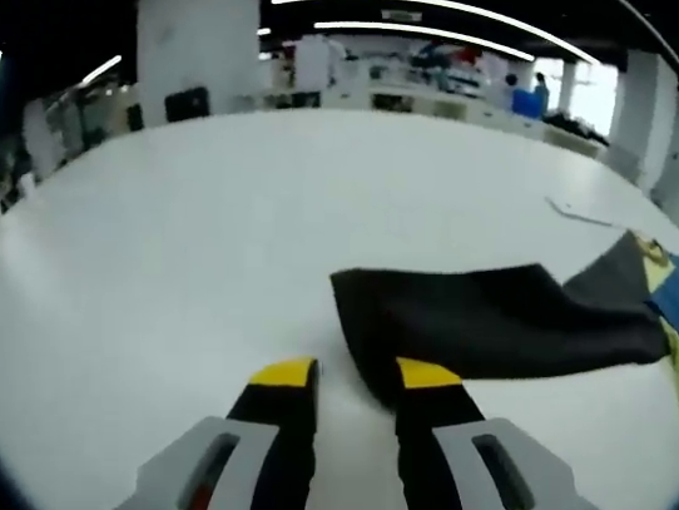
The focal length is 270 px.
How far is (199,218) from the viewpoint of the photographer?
0.246 metres

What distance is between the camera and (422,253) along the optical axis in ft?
0.651

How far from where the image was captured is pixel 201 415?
10.0 centimetres

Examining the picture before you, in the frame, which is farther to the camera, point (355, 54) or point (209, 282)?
point (355, 54)

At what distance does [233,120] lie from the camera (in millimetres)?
719

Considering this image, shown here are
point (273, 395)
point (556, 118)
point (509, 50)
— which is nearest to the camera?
point (273, 395)

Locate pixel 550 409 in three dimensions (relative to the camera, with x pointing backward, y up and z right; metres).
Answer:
(-0.091, -0.084, 0.112)

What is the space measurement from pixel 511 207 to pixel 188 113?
88.11 inches

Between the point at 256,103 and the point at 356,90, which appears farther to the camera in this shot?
the point at 256,103

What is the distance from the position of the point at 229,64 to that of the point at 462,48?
5.111m

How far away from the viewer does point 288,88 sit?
1.799 m

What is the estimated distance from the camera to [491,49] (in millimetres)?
3814

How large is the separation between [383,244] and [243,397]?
15.7 cm

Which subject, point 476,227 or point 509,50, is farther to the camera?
point 509,50

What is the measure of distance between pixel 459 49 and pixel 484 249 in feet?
20.973

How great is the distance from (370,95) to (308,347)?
201.8 centimetres

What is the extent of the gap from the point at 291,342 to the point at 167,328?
0.273 feet

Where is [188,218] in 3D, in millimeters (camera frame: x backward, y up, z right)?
(-246, 37, -158)

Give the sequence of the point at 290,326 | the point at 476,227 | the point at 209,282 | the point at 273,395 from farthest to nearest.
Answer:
the point at 476,227 > the point at 209,282 > the point at 290,326 > the point at 273,395

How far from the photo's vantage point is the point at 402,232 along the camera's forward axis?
221 millimetres

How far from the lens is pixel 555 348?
0.369 ft

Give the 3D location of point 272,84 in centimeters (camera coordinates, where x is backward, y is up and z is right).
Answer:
(-174.6, 133.2, -54.5)

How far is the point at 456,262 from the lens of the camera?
0.190m
